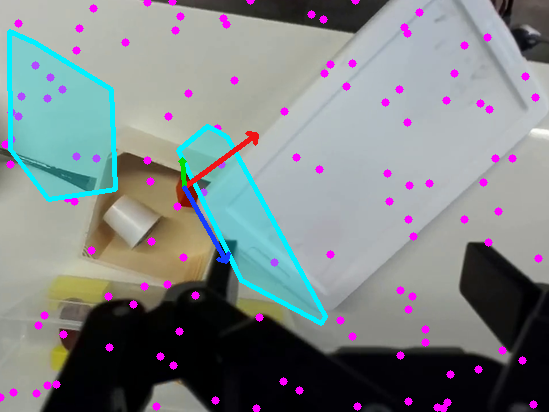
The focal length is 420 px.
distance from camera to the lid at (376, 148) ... 41.4 cm
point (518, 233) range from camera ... 50.1 cm
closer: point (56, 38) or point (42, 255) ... point (56, 38)
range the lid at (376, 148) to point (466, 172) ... 10.6 cm
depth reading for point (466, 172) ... 44.1 cm
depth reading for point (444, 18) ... 38.5 cm
